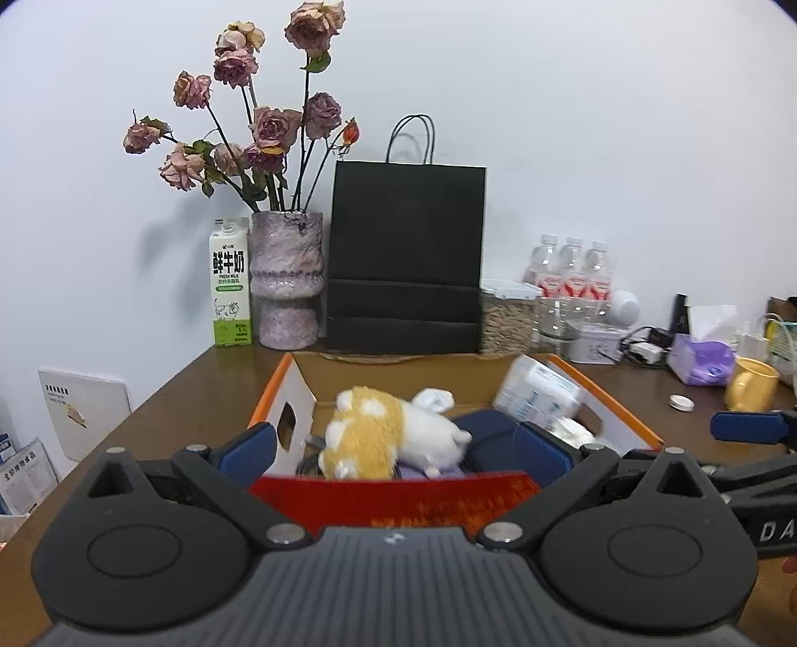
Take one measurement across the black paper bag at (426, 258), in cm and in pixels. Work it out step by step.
Physical span ≈ 25.4 cm
Edges: (328, 257), (481, 260)
Span in the image = √((481 − 328)² + (260 − 257)²) = 153 px
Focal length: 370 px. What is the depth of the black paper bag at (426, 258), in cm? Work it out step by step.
Depth = focal length × physical span / span in the image = 370 × 25.4 / 153 = 61.4 cm
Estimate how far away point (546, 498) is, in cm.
6.9
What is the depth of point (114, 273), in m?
0.702
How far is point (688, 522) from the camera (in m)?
0.048
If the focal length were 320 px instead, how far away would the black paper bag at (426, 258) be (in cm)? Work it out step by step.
Depth = focal length × physical span / span in the image = 320 × 25.4 / 153 = 53.1 cm
